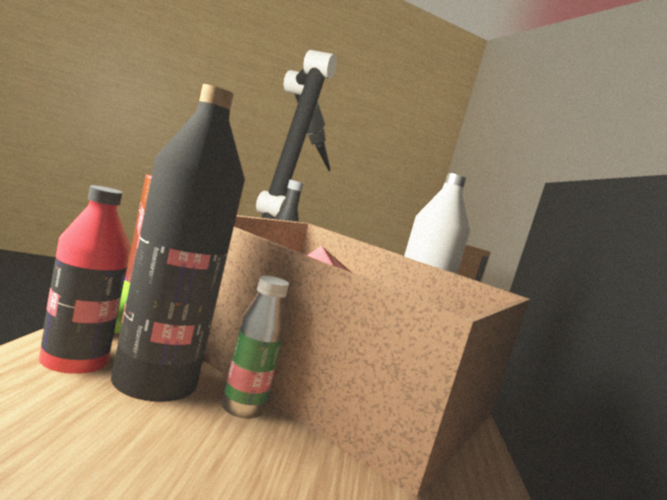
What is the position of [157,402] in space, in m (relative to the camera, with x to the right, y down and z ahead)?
(-0.175, 0.151, 0.456)

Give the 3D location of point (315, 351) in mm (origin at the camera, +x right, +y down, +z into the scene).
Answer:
(-19, 105, 477)

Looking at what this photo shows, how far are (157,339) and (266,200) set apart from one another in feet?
2.491

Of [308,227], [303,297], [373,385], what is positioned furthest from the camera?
[308,227]

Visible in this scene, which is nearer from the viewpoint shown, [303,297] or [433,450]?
[433,450]

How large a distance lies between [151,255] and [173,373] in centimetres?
12.1

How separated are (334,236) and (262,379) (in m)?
0.347

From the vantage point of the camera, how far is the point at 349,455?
0.453 meters

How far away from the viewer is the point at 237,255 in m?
0.540

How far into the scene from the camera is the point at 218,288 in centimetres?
47.6

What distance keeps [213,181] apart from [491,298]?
406 mm

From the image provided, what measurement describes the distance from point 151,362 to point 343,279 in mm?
204

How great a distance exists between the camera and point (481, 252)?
2421mm

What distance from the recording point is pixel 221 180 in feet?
1.414

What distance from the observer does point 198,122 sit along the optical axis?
434 millimetres

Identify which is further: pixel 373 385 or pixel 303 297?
pixel 303 297

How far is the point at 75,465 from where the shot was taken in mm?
347

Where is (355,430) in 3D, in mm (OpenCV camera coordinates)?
(22, 176, 449)

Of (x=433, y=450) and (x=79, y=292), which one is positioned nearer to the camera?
(x=433, y=450)

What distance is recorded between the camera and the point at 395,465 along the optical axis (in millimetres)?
426

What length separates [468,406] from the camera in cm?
48.4

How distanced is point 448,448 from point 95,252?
40.0 cm

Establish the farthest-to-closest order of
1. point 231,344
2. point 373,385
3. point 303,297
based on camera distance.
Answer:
point 231,344
point 303,297
point 373,385
